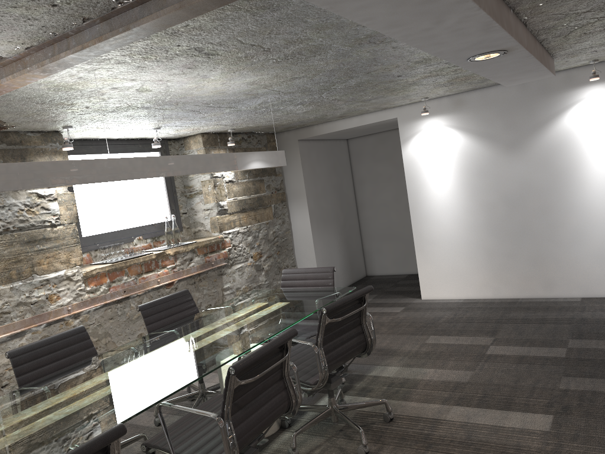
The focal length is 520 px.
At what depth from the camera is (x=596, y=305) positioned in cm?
471

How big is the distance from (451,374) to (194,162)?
228cm

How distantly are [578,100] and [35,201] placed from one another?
4669 millimetres

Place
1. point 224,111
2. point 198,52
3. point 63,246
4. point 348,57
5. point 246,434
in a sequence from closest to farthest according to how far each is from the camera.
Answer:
1. point 246,434
2. point 198,52
3. point 348,57
4. point 63,246
5. point 224,111

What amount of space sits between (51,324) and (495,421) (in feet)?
9.99

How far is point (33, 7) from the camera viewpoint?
1.64 m

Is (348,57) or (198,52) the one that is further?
(348,57)

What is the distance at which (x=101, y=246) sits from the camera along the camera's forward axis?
4.64 m

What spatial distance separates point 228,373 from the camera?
6.60ft

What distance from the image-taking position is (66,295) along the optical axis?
3911mm

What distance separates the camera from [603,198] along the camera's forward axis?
4.81m

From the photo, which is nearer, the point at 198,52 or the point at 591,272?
the point at 198,52

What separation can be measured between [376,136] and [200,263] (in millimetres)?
3386

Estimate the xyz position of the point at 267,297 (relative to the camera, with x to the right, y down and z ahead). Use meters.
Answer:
(-0.25, 0.51, 3.80)

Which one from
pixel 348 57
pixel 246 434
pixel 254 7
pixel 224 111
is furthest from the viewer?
pixel 224 111

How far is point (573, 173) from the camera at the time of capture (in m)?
4.91

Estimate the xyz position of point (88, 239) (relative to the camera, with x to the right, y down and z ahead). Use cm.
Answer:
(-185, 10, 454)

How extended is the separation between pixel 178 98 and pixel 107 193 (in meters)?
1.76

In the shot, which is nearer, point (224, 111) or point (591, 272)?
point (224, 111)

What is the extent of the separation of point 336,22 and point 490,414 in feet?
7.58

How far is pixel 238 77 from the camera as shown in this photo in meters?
3.06

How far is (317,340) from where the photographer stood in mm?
2755

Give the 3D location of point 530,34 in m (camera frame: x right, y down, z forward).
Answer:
(1.31, -1.11, 3.01)
